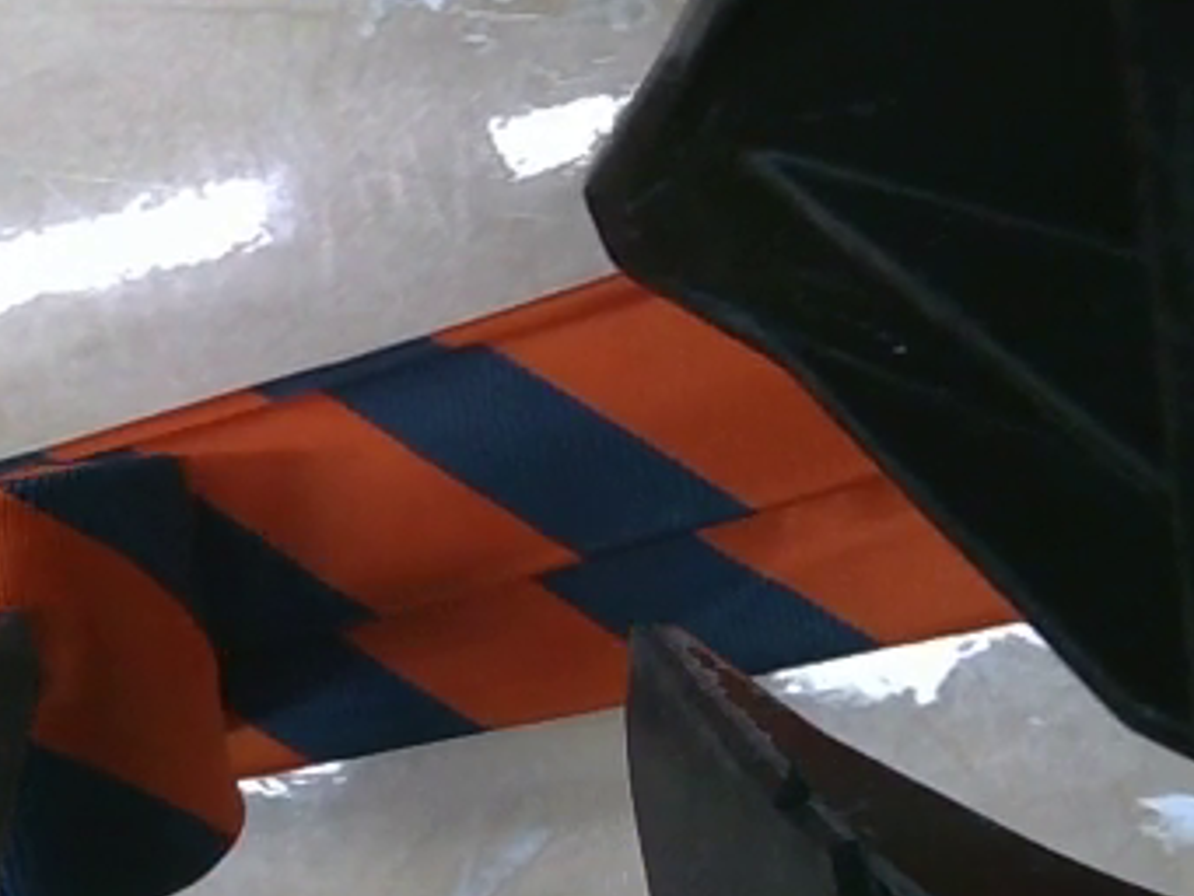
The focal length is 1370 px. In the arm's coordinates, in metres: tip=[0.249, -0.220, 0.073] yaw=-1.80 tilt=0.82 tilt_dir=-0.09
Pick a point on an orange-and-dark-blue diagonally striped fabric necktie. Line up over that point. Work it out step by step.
Orange-and-dark-blue diagonally striped fabric necktie: at (393, 547)
Going straight down, the gripper lands at: (388, 590)
Offset right in the picture: about 0.001 m
Offset up in the picture: about 0.006 m
Picture right, in the arm's axes = (cos(yaw), sin(yaw)) = (cos(-1.80), sin(-1.80)) = (-0.227, -0.974)
Picture up, in the arm's axes = (-sin(yaw), cos(yaw)) = (0.974, -0.227)
Move = offset right * picture right + offset up * picture up = 0.001 * (-0.227, -0.974) + 0.006 * (0.974, -0.227) = (0.006, -0.002) m
Goal = tip + move = (0.249, -0.220) + (0.006, -0.002) = (0.255, -0.222) m
Length of the move = sqrt(0.006^2 + (-0.002)^2) = 0.006 m
Lined up before the move (within 0.02 m)? 0.006 < 0.02, so yes
